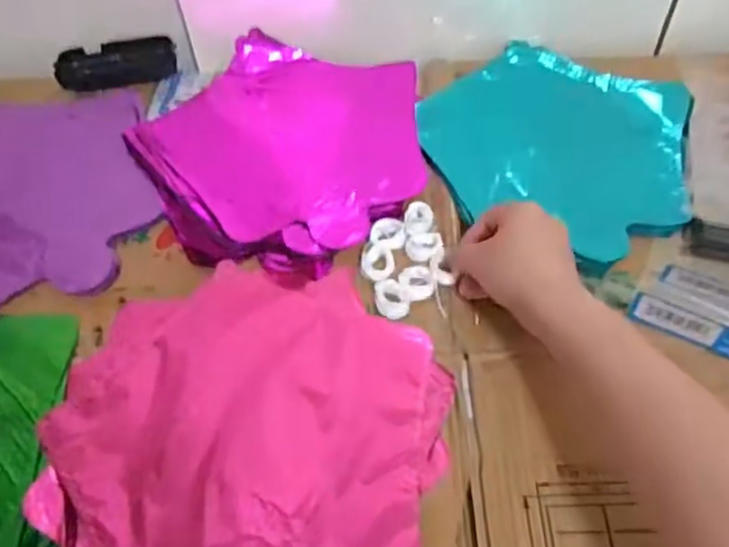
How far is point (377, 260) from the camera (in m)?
0.478
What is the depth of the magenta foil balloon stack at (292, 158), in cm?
55.2
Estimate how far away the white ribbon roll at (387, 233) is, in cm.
49.5
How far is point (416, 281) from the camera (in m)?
0.462
